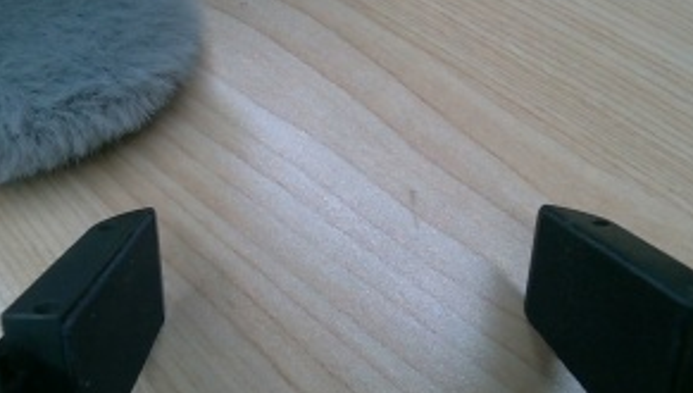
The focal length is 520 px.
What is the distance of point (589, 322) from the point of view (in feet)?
0.263

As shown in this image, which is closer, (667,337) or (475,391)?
(667,337)

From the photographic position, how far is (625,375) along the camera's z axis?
73mm

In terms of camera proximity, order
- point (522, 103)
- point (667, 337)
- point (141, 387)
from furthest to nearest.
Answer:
point (522, 103) → point (141, 387) → point (667, 337)

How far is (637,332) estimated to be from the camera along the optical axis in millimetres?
71

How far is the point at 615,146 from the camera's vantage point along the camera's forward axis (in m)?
0.133

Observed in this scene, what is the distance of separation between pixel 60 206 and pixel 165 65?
0.134ft

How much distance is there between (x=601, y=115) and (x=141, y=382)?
0.125 metres

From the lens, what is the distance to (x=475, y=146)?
12.9cm

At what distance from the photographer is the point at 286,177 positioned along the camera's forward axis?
12.0 cm

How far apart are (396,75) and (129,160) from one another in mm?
71

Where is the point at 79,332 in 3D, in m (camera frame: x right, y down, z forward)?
(-0.032, 0.016, 0.059)

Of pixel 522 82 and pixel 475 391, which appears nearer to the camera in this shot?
pixel 475 391

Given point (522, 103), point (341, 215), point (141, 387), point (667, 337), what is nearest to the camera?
point (667, 337)

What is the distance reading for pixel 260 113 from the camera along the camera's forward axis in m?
0.128

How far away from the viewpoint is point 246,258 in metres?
0.109

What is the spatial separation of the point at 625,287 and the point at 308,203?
0.065 meters

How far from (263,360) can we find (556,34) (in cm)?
12.0

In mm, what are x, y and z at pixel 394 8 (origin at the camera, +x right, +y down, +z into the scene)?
(13, -54, 151)

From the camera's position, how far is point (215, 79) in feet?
0.434

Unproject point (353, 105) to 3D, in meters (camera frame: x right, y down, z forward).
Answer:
(0.001, -0.023, 0.132)

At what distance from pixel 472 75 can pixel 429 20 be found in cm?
2.2
